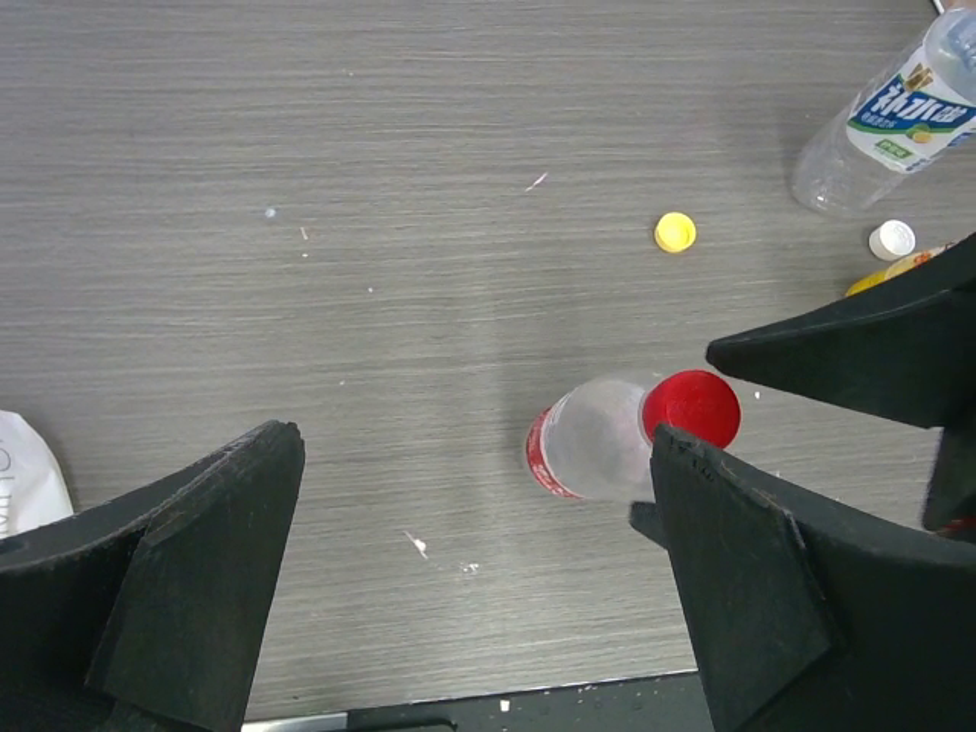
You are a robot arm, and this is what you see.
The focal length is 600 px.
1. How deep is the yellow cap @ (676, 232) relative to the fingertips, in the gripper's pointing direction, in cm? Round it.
30 centimetres
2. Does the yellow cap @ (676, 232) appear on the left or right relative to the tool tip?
right
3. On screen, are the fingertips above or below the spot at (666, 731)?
above
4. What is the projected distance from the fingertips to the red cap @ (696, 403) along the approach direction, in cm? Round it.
4 centimetres
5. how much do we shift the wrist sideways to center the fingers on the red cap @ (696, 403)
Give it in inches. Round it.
3 inches to the right
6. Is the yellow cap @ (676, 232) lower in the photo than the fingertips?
no
